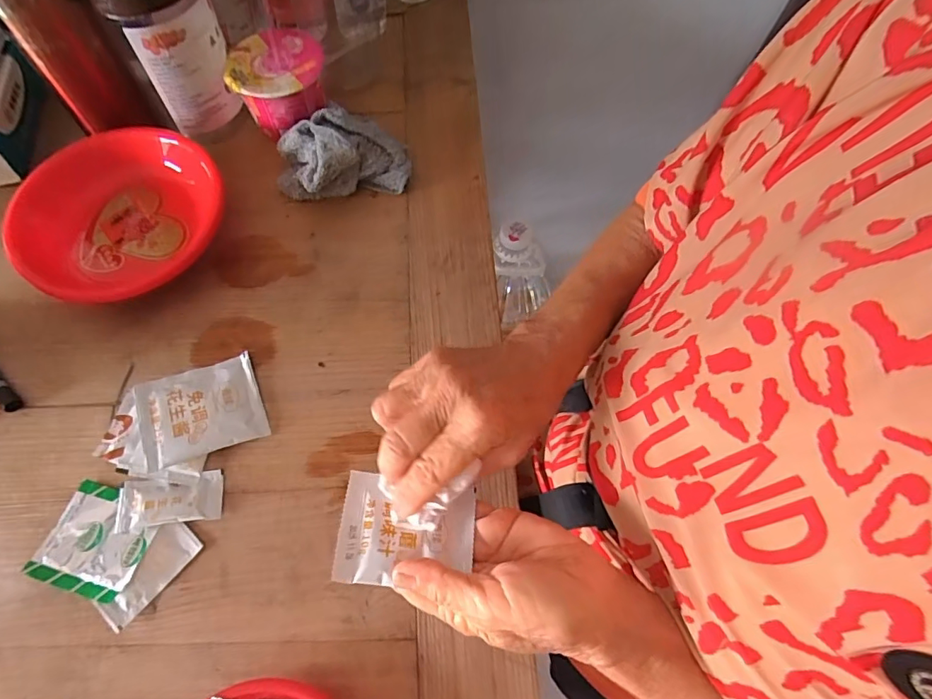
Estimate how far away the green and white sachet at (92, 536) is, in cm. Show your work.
Endpoints: (119, 488), (52, 586)
Physical size ≈ 9.0 cm
Apparent size = √((119 − 52)² + (586 − 488)²) = 119 px
Focal length ≈ 490 px
Depth = focal length × physical size ÷ apparent size = 490 × 9.0 ÷ 119 = 37.1 cm
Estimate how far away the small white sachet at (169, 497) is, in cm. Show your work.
Endpoints: (117, 507), (224, 489)
Physical size ≈ 8.4 cm
Apparent size = √((224 − 117)² + (507 − 489)²) = 109 px
Depth = focal length × physical size ÷ apparent size = 490 × 8.4 ÷ 109 = 37.8 cm
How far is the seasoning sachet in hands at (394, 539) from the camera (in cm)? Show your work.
Endpoints: (337, 532), (474, 532)
Physical size ≈ 8.1 cm
Apparent size = 474 − 337 = 137 px
Depth = focal length × physical size ÷ apparent size = 490 × 8.1 ÷ 137 = 29.0 cm
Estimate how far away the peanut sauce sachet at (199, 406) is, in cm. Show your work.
Endpoints: (127, 465), (269, 422)
Physical size ≈ 12.2 cm
Apparent size = √((269 − 127)² + (465 − 422)²) = 148 px
Depth = focal length × physical size ÷ apparent size = 490 × 12.2 ÷ 148 = 40.4 cm
